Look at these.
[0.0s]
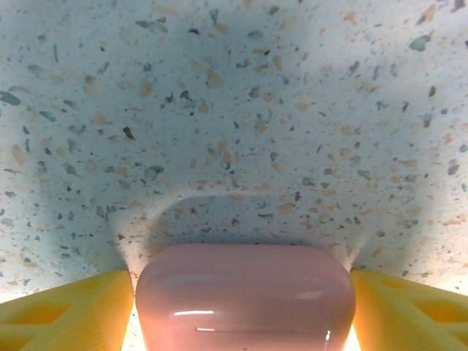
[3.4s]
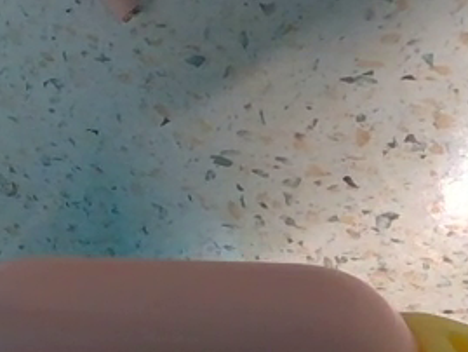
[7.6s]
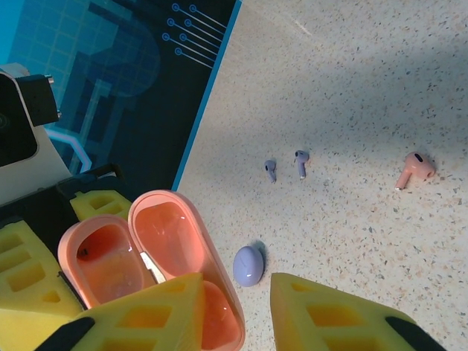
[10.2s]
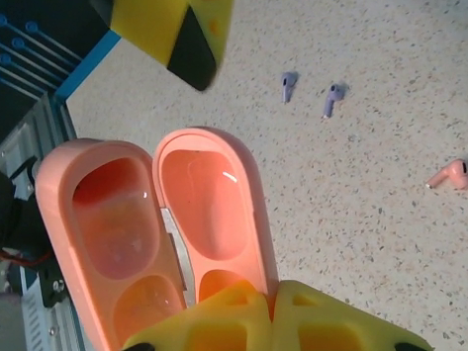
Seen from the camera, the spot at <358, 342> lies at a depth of 2.7in.
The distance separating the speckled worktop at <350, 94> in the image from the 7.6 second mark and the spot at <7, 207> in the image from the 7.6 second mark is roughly 12.1in.
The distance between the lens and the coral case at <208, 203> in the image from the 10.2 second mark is 3.6in.
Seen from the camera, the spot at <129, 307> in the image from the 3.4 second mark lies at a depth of 3.1in.
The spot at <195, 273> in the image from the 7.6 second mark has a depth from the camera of 3.4in.
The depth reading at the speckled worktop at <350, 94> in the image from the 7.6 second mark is 12.2in.
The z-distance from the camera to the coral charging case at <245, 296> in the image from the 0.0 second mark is 2.9in.
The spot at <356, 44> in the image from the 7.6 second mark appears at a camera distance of 12.8in.
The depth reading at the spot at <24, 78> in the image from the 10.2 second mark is 27.9in.
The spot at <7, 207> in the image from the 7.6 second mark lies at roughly 5.5in from the camera.
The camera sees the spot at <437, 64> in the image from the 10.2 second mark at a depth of 12.3in.
